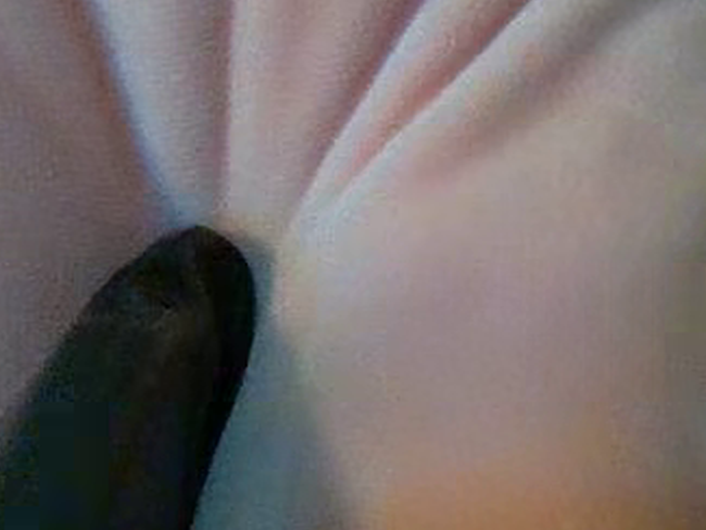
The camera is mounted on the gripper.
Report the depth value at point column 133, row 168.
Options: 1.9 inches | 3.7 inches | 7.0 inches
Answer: 3.7 inches
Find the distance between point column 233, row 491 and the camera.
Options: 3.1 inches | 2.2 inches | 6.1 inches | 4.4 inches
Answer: 3.1 inches
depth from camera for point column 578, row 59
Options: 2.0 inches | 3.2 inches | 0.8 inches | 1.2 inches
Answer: 3.2 inches
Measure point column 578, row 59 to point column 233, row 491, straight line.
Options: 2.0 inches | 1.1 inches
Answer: 2.0 inches
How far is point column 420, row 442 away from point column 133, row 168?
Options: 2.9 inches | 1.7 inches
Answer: 1.7 inches
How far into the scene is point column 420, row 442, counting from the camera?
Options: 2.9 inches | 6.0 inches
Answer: 2.9 inches
